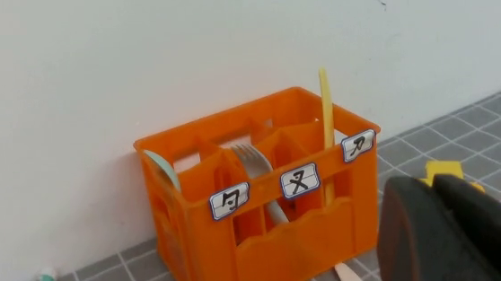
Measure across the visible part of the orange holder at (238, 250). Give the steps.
Actual span ≈ 23.5 cm
Edges: (157, 233), (375, 158)
Span in the image = √((375 - 157)² + (233 - 158)²) = 231 px
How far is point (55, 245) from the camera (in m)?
0.573
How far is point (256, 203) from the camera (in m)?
0.463
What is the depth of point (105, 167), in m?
0.572
